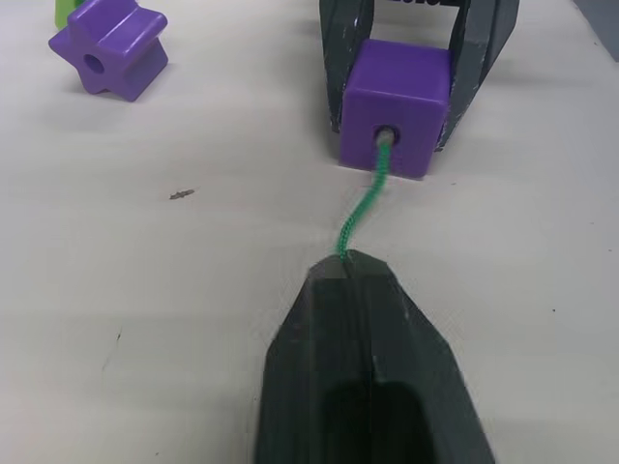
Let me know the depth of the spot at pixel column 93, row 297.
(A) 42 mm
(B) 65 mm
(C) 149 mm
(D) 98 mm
D
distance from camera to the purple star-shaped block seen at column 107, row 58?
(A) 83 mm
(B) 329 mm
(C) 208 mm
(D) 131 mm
D
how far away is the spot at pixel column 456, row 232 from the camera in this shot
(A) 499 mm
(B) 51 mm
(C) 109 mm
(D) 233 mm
C
